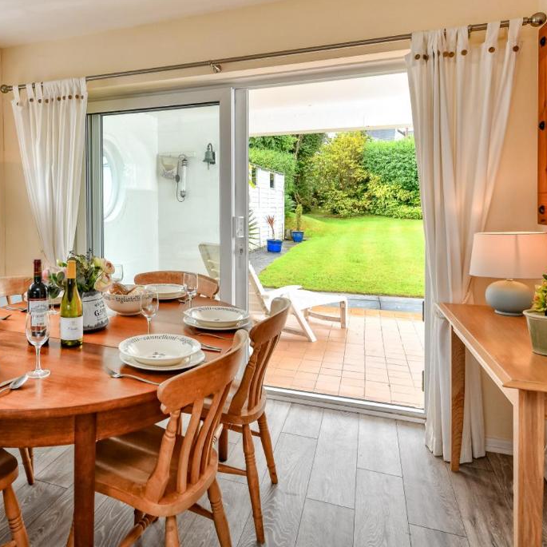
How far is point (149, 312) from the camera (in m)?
1.699
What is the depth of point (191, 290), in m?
2.139
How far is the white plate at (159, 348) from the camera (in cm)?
155.2
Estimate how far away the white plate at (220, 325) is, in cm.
186.0
